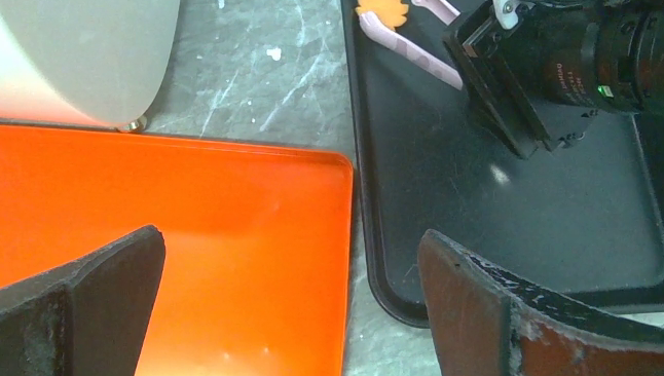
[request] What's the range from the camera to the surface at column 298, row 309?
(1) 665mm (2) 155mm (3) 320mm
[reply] (3) 320mm
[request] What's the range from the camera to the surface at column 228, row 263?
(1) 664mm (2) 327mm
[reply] (2) 327mm
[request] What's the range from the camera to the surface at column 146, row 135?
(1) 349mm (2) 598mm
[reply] (1) 349mm
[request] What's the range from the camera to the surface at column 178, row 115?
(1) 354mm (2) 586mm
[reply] (1) 354mm
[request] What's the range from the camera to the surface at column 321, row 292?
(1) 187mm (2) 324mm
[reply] (2) 324mm
